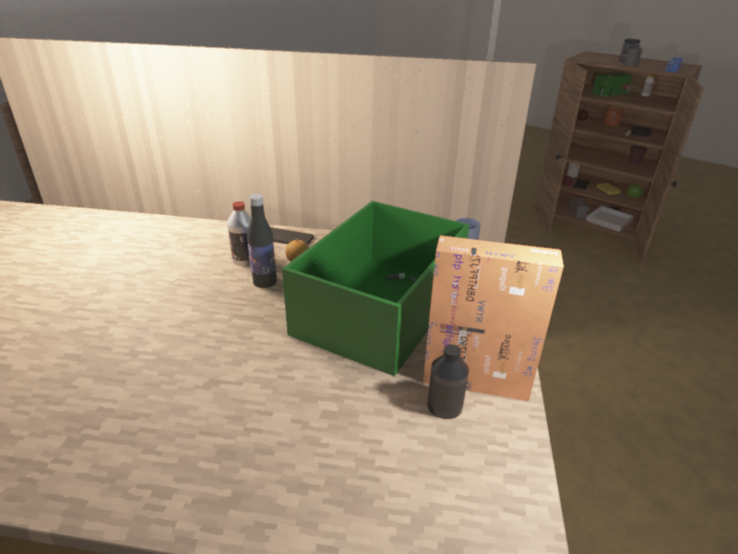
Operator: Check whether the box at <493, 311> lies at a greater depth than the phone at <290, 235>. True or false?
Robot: false
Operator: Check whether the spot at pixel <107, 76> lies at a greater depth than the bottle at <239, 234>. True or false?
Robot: true
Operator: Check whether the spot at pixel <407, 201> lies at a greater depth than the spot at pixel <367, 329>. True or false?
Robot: true
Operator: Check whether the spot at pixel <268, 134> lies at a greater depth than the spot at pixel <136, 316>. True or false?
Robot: true
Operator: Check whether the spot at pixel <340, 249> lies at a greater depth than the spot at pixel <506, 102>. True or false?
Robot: false
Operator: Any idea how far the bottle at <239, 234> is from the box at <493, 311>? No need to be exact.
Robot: approximately 0.7 metres
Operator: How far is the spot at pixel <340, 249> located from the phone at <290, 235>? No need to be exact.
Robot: approximately 0.3 metres
